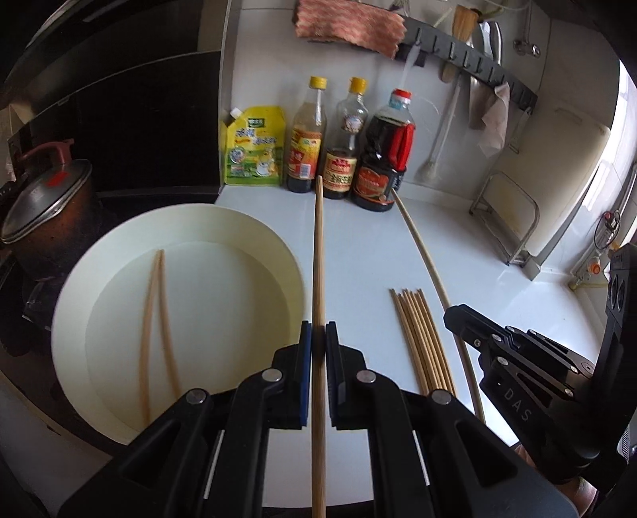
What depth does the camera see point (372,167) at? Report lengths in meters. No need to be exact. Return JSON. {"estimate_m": 0.44}
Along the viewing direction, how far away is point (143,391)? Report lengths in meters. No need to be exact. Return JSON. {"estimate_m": 0.17}
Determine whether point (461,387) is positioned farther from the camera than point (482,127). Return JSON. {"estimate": false}
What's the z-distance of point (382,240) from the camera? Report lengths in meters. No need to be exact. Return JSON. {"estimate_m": 0.43}
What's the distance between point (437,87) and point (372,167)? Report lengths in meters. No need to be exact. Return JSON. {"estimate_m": 0.27}
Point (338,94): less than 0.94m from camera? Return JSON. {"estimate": true}
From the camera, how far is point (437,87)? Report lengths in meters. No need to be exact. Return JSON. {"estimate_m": 0.38}
